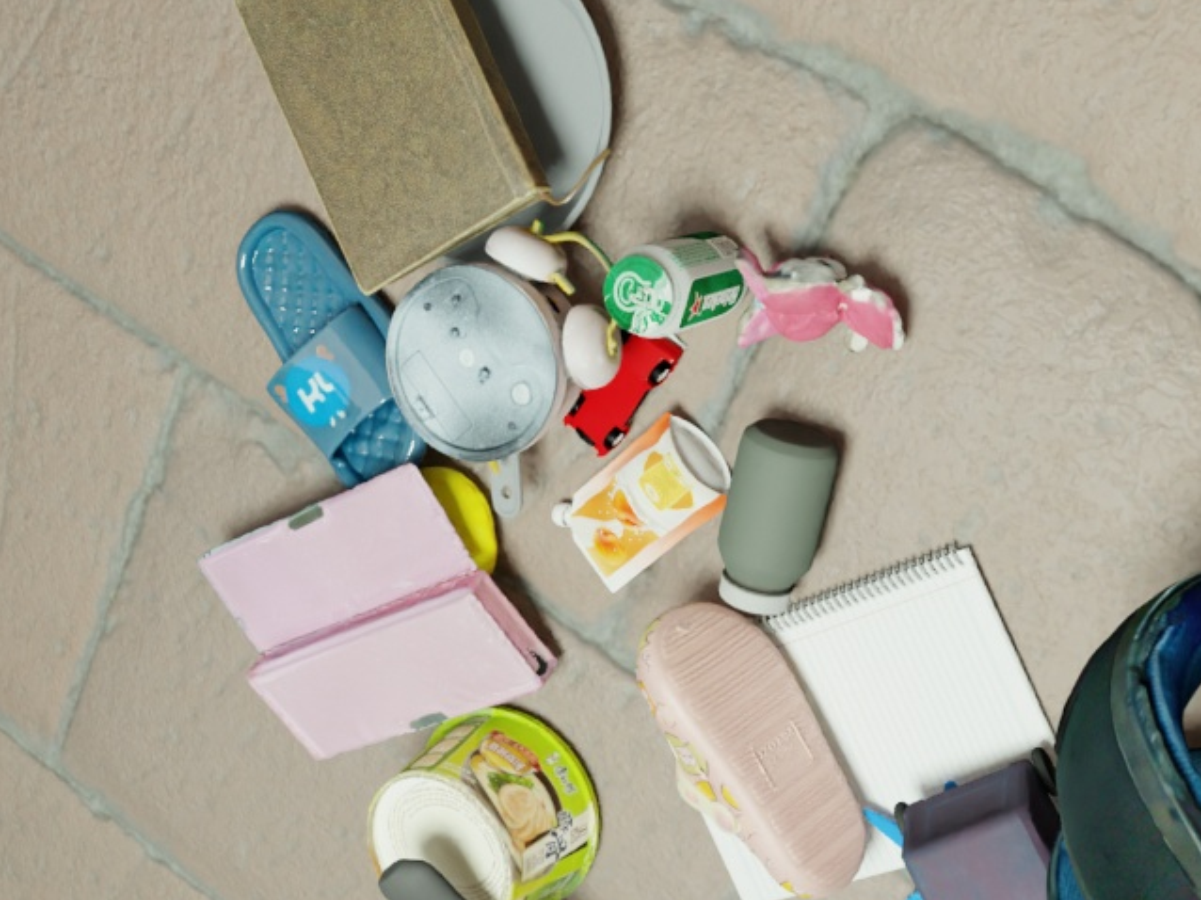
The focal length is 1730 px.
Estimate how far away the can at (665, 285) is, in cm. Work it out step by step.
Endpoints: (604, 307), (740, 271)
Actual size: about 8.1 cm
Apparent size = sqrt((740 - 604)^2 + (307 - 271)^2) = 141 px
Depth = focal length * actual size / apparent size = 1730 * 8.1 / 141 = 99.4 cm
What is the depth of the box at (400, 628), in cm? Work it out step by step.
Endpoints: (249, 684), (494, 580)
Actual size: about 18.1 cm
Apparent size = sqrt((494 - 249)^2 + (684 - 580)^2) = 266 px
Depth = focal length * actual size / apparent size = 1730 * 18.1 / 266 = 117.7 cm
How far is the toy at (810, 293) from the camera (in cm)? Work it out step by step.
Endpoints: (741, 326), (904, 333)
Actual size: about 9.3 cm
Apparent size = sqrt((904 - 741)^2 + (333 - 326)^2) = 163 px
Depth = focal length * actual size / apparent size = 1730 * 9.3 / 163 = 98.7 cm
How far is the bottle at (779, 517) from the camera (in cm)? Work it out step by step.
Endpoints: (798, 420), (750, 614)
Actual size: about 11.9 cm
Apparent size = sqrt((798 - 750)^2 + (614 - 420)^2) = 200 px
Depth = focal length * actual size / apparent size = 1730 * 11.9 / 200 = 102.9 cm
